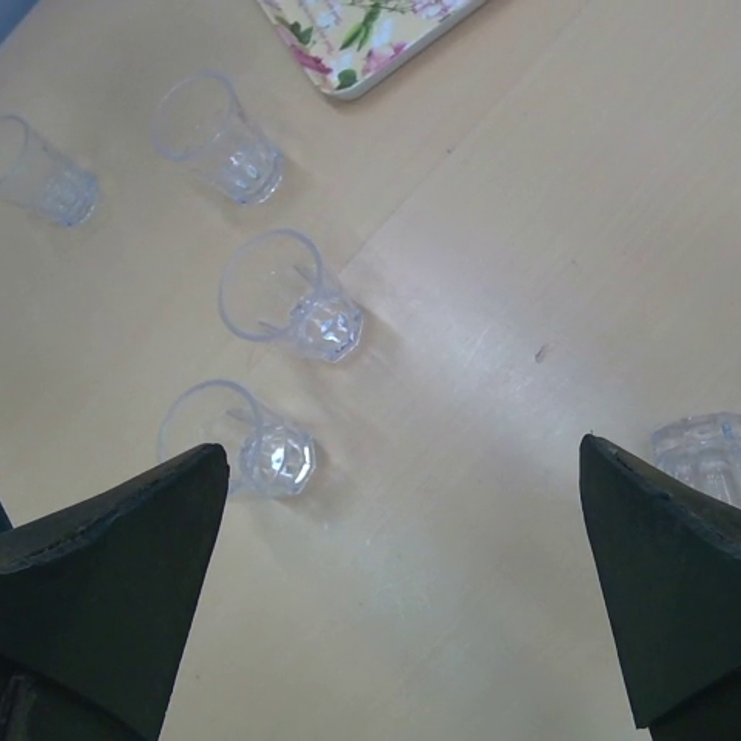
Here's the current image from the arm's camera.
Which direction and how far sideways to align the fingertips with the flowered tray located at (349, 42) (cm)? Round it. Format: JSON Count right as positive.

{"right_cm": -5}

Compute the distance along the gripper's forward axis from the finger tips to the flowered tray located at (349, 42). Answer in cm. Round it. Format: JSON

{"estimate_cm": 39}

